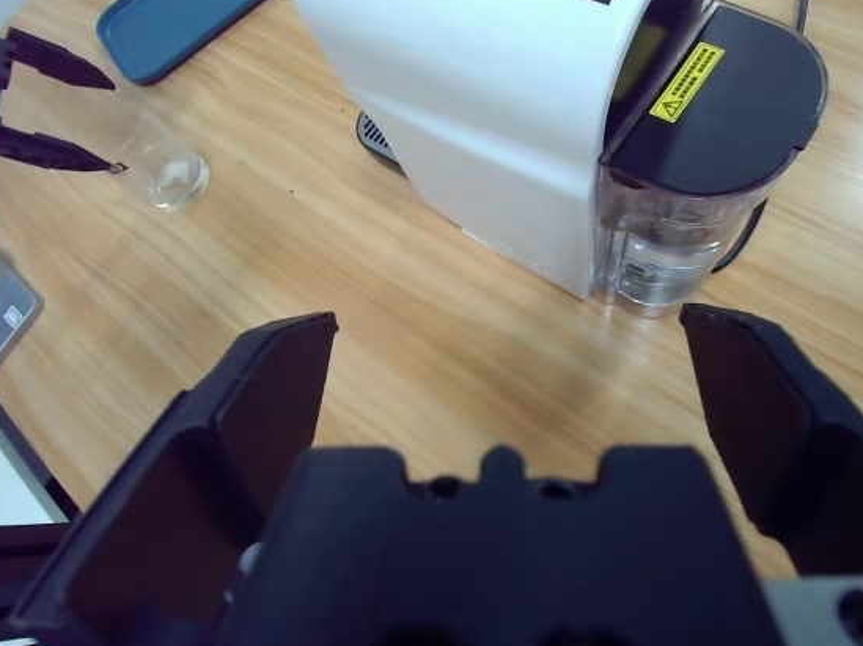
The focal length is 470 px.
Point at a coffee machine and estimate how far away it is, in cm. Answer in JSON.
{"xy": [590, 112], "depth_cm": 19.0}
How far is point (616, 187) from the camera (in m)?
0.217
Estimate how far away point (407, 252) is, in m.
0.408
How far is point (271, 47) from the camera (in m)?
0.510
